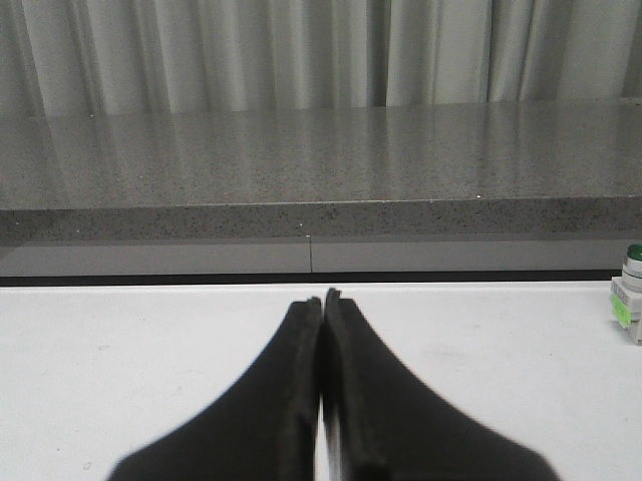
(1) What's the z-distance of point x=540, y=95 from the camera? No need to be exact.
Solution: As far as I can tell, point x=540, y=95 is 107 centimeters from the camera.
(2) From the camera, how far is point x=221, y=255? No need to be exact.
Solution: Seen from the camera, point x=221, y=255 lies at a depth of 55 centimeters.
(3) Is point x=417, y=323 further back in the scene than point x=106, y=415? Write 1 for yes and 0 for no.
Solution: 1
